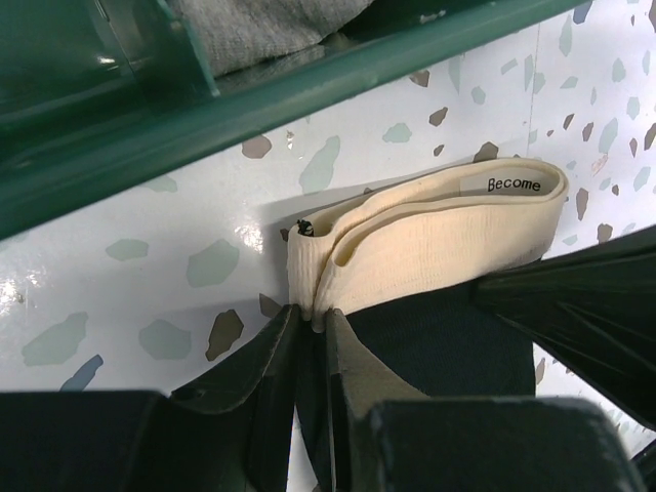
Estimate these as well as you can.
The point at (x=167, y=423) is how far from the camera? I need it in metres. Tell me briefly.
In this image, the depth of the point at (x=167, y=423) is roughly 0.038 m.
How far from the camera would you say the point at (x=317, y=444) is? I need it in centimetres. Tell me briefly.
The estimated depth of the point at (x=317, y=444) from the camera is 17.4 cm.
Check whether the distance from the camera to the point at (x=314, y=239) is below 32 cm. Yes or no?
Yes
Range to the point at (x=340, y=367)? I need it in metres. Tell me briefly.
From where the picture was taken, the point at (x=340, y=367) is about 0.088 m away.
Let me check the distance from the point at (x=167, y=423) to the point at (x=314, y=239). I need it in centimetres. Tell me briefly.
The real-world distance between the point at (x=167, y=423) and the point at (x=314, y=239) is approximately 9.8 cm.
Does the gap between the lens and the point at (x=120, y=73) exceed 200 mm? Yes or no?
No
